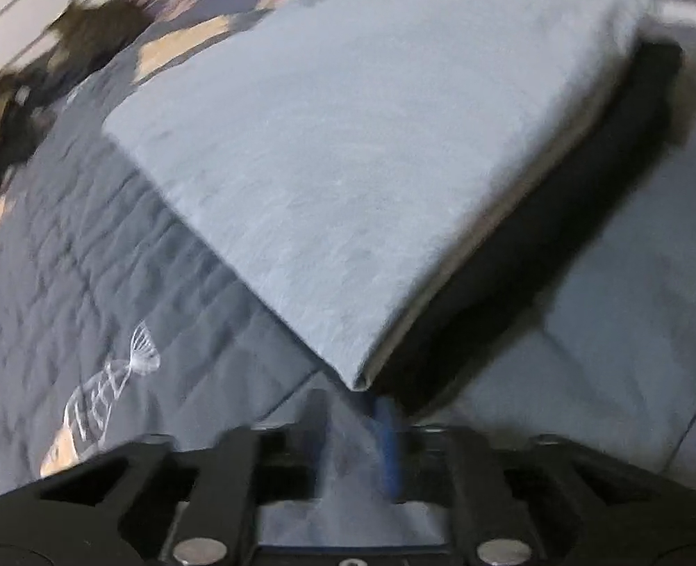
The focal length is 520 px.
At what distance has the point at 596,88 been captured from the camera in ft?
0.73

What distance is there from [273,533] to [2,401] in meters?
0.33

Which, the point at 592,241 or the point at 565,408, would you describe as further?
the point at 592,241

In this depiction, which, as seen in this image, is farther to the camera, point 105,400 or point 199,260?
point 199,260

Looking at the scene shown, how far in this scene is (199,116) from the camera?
320 mm

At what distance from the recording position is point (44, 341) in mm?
407

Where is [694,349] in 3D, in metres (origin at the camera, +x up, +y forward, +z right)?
(-0.028, 0.183, 0.145)

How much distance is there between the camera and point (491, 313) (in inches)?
9.27

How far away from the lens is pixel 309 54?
1.033 ft

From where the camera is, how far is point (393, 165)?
9.29 inches

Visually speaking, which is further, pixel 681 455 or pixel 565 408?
pixel 565 408

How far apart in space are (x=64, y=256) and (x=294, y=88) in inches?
13.08

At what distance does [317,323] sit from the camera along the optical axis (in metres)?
0.21

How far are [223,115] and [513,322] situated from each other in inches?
8.44

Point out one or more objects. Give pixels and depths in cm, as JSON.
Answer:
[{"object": "bed", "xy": [687, 250], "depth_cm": 20.9}]

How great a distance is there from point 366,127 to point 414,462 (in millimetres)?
196

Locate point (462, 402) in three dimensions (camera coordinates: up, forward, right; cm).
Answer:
(-5.1, 21.5, 4.9)

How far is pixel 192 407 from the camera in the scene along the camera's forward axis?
278 mm
